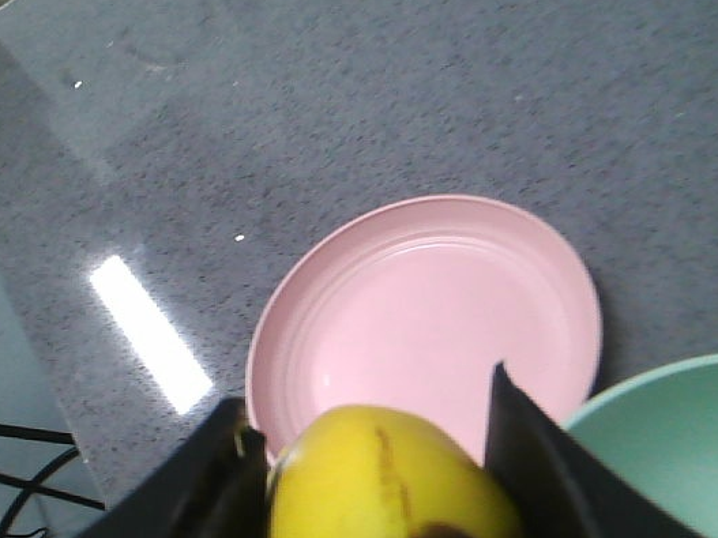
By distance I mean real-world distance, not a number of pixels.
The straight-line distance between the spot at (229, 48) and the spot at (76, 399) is 37.1 centimetres.
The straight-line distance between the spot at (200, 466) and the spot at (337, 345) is 32.6 centimetres.
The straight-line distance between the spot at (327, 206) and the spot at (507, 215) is 14.5 centimetres.
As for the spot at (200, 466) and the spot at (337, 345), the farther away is the spot at (337, 345).
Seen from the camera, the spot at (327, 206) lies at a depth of 48.7 centimetres.
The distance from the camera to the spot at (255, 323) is 44.6 centimetres.
